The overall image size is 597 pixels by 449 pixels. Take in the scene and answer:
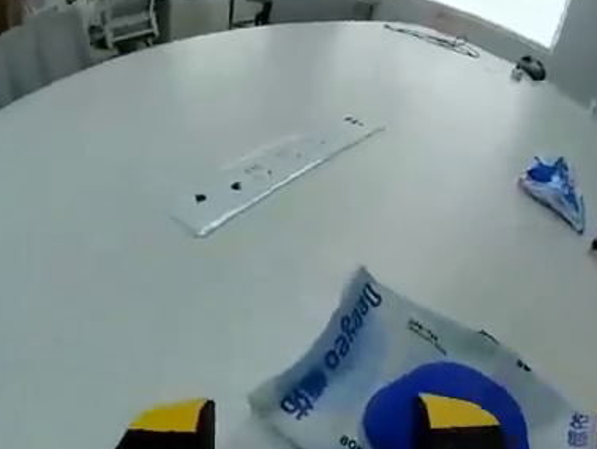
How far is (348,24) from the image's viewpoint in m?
1.096

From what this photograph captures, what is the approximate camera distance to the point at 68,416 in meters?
0.133

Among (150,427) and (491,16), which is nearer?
(150,427)

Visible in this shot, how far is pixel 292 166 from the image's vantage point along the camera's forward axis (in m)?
0.321

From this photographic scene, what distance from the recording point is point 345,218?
0.273 metres

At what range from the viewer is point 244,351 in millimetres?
181

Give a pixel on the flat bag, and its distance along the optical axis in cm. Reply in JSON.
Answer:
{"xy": [345, 365], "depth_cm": 16.5}

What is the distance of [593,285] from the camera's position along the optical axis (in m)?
0.245

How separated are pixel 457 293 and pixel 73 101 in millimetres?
599

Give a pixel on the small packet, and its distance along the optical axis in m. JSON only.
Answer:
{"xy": [555, 190], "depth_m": 0.320}

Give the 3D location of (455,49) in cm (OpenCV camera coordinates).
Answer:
(62.6, -73.2, 111.8)

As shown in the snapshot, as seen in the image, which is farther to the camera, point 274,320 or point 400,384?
point 274,320

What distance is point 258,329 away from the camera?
0.193 meters

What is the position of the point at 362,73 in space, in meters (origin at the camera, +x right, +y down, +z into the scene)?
(0.119, -0.293, 0.587)

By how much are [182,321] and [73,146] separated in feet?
0.968

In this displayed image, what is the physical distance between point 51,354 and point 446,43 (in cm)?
156.6

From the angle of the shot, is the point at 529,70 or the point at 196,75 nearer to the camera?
the point at 196,75

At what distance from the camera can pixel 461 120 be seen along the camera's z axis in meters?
0.484

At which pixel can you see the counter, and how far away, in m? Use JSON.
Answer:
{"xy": [84, 211], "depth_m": 0.254}

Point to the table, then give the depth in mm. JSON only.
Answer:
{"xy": [84, 242], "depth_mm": 229}

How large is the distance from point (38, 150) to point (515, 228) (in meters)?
0.572
